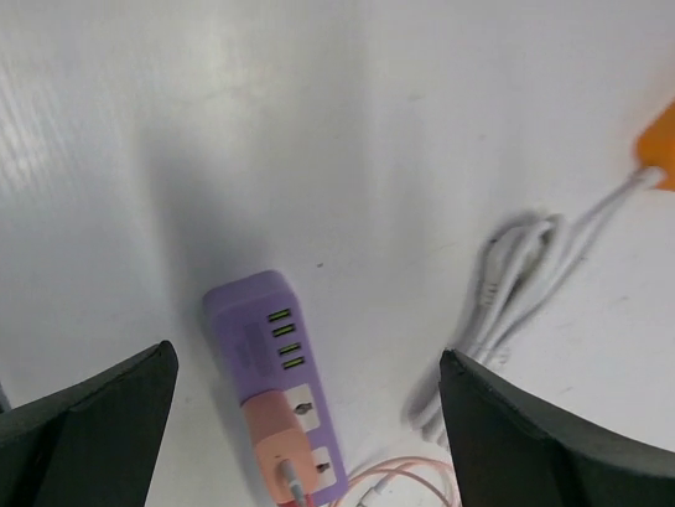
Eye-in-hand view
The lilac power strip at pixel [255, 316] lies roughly 11.1 cm from the fingertips.
